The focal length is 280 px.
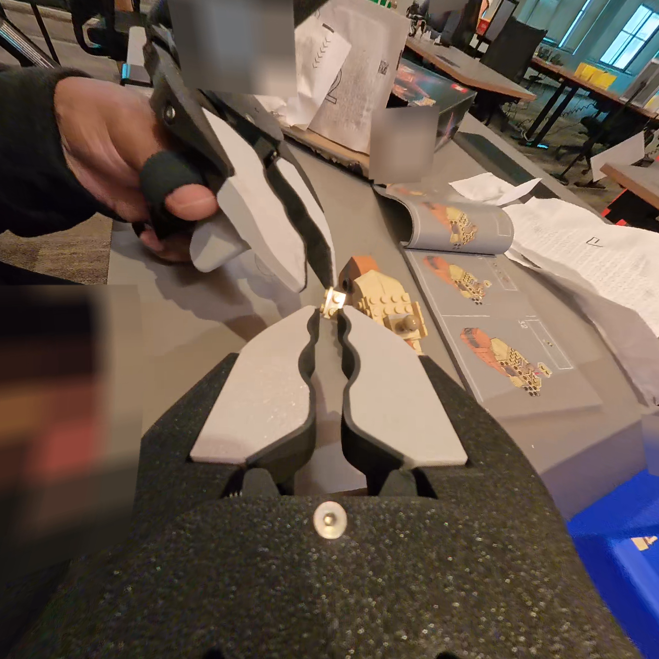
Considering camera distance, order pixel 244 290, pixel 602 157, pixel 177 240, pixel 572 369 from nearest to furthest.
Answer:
pixel 177 240, pixel 244 290, pixel 572 369, pixel 602 157

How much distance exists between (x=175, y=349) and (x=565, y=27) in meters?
8.12

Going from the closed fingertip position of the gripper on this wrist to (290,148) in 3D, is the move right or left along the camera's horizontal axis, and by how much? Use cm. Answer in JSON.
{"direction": "left", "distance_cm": 5.3}

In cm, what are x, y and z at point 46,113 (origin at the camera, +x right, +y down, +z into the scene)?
(-15.0, -11.4, 14.6)

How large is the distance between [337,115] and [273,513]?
477mm

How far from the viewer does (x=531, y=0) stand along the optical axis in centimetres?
477.6

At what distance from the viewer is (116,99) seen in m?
0.14

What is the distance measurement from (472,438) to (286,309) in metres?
0.17

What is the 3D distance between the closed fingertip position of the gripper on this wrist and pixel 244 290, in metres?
0.10

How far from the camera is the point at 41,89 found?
0.473 feet

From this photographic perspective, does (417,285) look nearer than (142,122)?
No

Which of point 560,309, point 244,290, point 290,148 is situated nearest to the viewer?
point 244,290

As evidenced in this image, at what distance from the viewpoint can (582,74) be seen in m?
3.08

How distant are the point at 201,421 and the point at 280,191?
0.14 metres

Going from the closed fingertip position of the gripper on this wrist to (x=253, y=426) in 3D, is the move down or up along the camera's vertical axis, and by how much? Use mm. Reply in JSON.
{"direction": "down", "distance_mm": 34}

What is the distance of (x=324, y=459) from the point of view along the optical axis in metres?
0.16

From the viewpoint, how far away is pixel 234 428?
7.0cm

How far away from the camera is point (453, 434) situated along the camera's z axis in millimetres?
70

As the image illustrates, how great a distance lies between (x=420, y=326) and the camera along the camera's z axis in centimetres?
17.6

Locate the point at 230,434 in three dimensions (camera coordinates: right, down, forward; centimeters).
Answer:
(-2.4, 2.6, 6.8)

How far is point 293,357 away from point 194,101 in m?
0.13

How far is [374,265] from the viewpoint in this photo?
20.3 cm

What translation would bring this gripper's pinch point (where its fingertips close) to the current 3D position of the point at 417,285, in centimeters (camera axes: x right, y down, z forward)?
(8.7, -3.4, 13.0)

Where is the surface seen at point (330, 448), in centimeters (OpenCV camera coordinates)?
(0.1, 7.2, 16.6)

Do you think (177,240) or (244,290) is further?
(244,290)

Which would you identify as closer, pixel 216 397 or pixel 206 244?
pixel 216 397

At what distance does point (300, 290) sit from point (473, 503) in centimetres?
10.4
